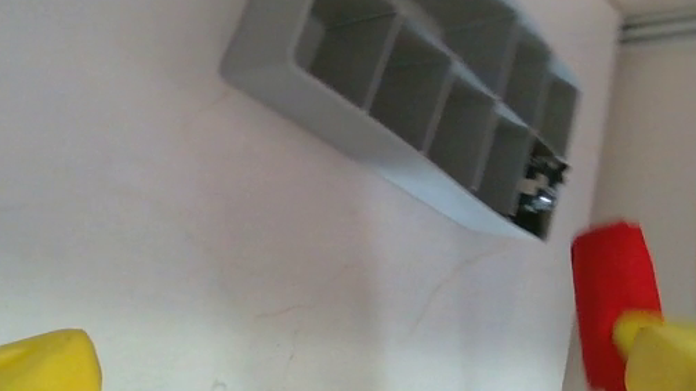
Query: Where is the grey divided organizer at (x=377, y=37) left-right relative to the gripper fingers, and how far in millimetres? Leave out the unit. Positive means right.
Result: 12
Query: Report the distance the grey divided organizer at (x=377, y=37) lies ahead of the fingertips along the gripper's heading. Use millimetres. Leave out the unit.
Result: 273
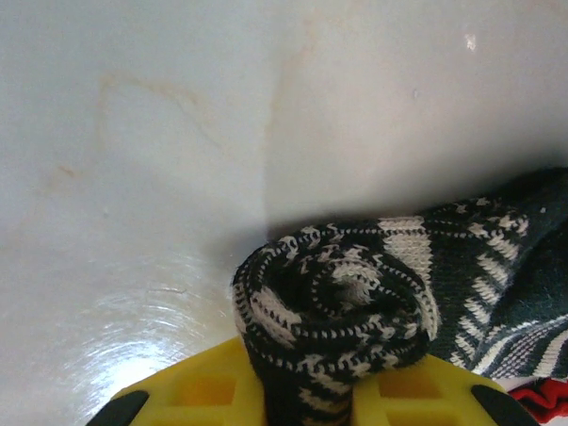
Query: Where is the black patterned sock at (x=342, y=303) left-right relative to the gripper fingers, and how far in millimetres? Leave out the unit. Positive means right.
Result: 6
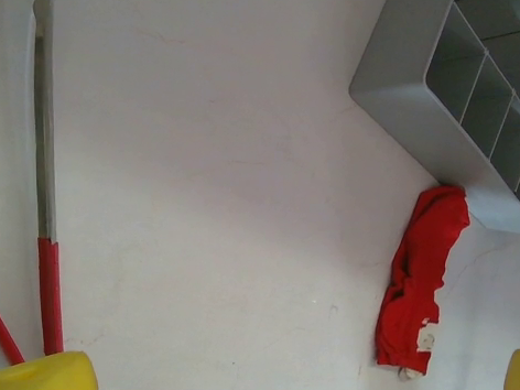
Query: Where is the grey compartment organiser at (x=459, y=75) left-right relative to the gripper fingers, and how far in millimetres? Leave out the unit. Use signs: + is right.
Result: 145
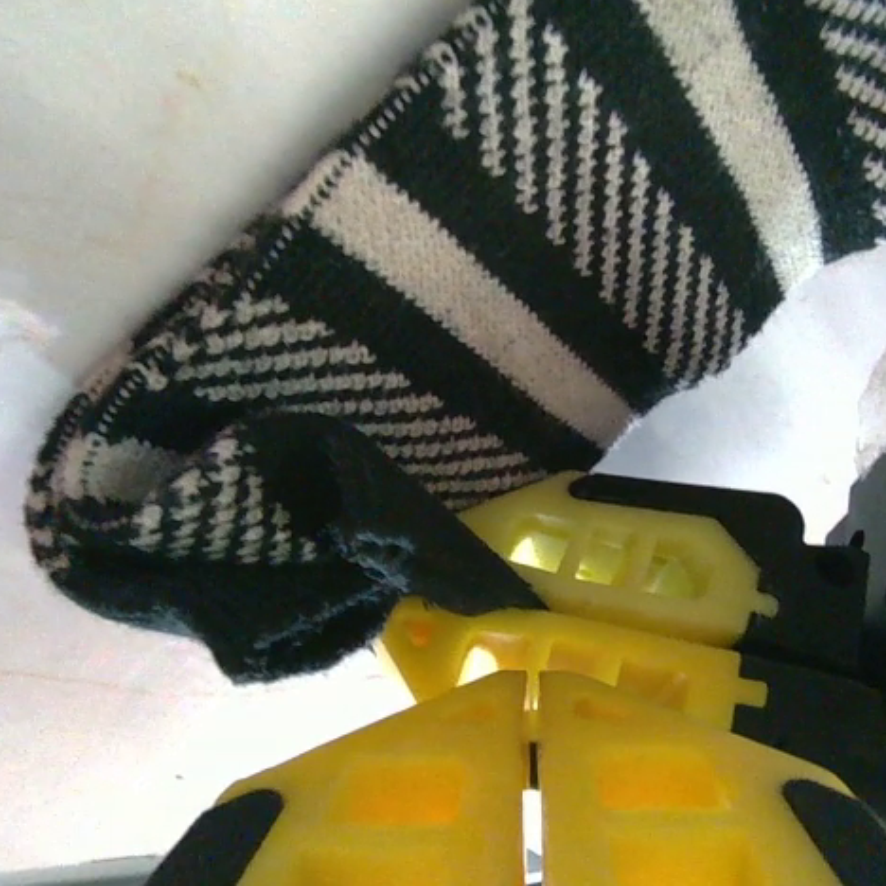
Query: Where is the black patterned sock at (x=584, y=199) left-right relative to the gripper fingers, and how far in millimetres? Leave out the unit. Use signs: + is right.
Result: 7
